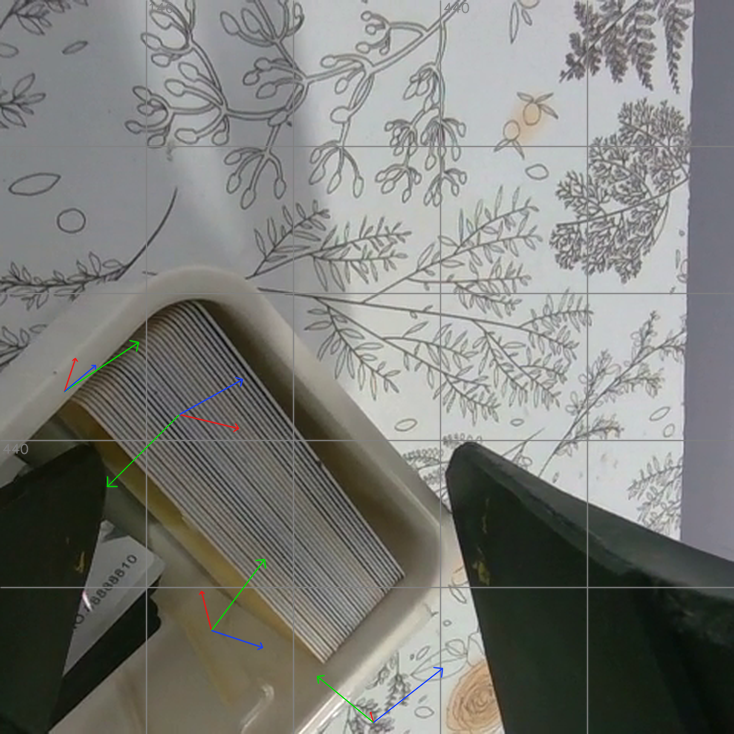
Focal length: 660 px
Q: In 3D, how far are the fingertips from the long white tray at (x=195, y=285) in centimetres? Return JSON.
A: {"result_cm": 4.9}
